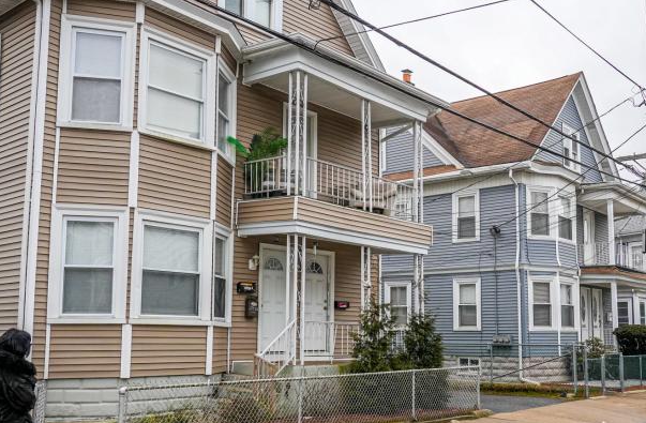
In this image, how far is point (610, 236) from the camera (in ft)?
88.4

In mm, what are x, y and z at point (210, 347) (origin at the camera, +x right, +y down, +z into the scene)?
(-1985, 2420, 12905)

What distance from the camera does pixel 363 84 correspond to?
50.8 feet

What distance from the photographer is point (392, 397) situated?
12.2 m

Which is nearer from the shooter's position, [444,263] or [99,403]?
[99,403]

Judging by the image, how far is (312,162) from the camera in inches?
639

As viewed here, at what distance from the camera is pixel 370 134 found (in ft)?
50.9

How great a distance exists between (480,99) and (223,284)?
1989 centimetres

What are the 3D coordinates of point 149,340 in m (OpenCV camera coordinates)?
(-2.84, 2.12, 12.02)

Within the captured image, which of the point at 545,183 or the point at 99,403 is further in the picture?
the point at 545,183

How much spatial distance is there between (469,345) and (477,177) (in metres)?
5.75

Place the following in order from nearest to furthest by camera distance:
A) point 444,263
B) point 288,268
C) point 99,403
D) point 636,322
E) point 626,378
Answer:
point 99,403 → point 288,268 → point 626,378 → point 444,263 → point 636,322

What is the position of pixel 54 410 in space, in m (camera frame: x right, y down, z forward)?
(-4.08, 3.04, 11.18)

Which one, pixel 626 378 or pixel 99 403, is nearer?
pixel 99 403

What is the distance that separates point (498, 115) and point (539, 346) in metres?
9.75

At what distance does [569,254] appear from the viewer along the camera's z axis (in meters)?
24.5

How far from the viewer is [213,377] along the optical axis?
1309cm

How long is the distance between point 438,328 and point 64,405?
633 inches

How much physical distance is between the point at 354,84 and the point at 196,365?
6565 mm

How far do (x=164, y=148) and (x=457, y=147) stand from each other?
1578 cm

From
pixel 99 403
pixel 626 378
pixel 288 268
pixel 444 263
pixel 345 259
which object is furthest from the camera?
pixel 444 263

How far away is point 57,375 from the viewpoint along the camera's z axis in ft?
37.1

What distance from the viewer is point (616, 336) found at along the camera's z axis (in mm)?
23970
